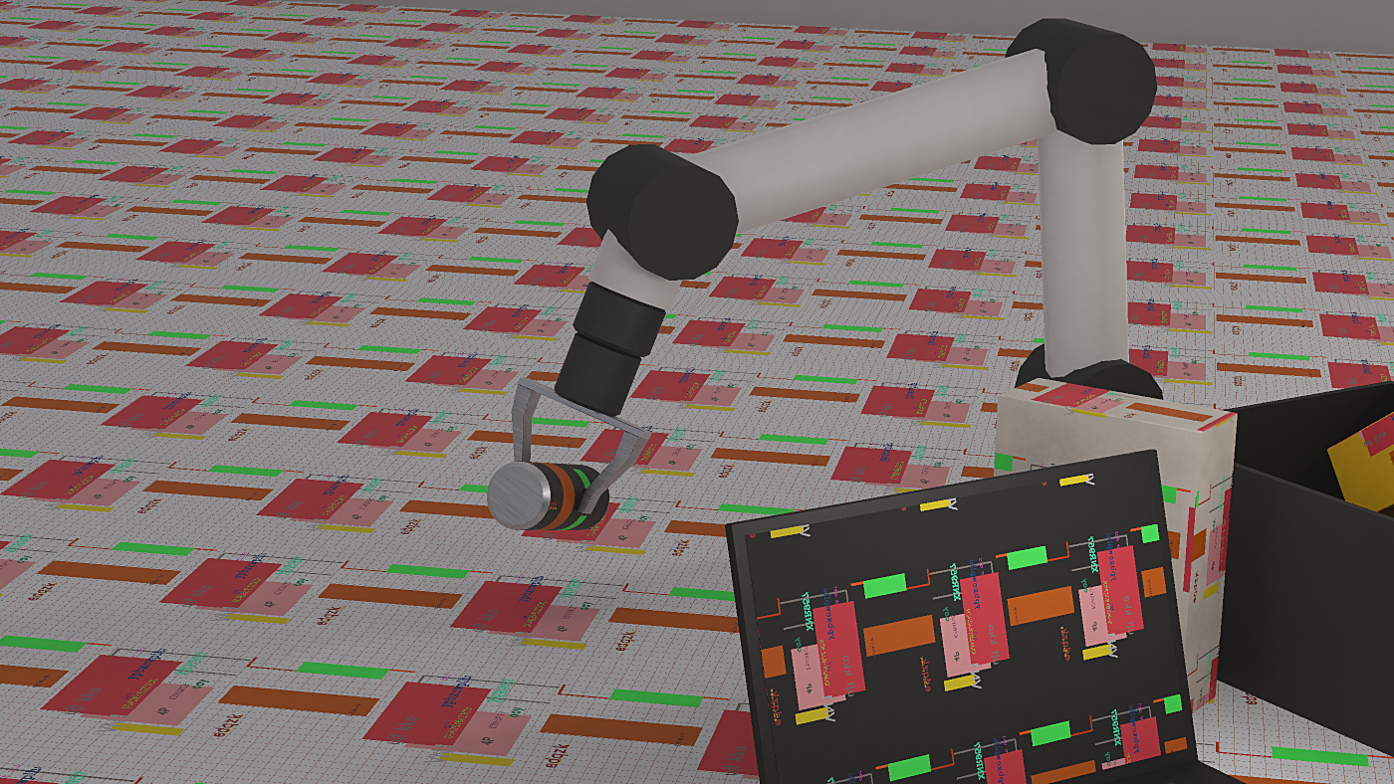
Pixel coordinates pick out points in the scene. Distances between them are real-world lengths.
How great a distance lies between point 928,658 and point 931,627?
0.79 inches

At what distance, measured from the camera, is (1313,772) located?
6.421 ft

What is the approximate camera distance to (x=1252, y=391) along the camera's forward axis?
297.3 cm

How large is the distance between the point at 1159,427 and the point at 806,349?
1122 mm

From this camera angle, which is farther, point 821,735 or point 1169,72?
point 1169,72

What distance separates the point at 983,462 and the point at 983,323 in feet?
1.89

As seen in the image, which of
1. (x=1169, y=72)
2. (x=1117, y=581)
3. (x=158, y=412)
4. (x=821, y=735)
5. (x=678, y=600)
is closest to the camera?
(x=821, y=735)

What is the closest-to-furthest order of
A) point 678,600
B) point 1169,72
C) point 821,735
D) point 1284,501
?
point 821,735
point 1284,501
point 678,600
point 1169,72

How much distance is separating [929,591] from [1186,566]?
0.27m

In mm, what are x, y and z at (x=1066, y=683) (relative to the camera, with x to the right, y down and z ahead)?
(249, 196, 1886)

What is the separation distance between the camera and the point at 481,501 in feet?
8.28

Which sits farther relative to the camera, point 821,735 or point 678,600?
point 678,600

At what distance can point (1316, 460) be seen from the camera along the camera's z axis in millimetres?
2307

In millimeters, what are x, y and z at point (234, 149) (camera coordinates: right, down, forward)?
(-695, -364, 4212)

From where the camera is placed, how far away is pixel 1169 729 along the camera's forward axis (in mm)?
1932

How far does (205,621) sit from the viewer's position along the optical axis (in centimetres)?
219.9

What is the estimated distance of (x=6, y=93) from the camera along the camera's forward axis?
4.67m

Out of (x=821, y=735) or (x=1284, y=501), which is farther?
(x=1284, y=501)

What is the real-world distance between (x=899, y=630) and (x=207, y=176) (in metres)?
2.38

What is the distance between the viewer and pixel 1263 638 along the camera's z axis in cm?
208.3

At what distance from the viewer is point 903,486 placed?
2.60 meters

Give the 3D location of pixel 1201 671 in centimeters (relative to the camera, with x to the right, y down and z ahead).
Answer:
(37.1, 20.5, 206.0)

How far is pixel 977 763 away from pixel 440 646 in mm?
498
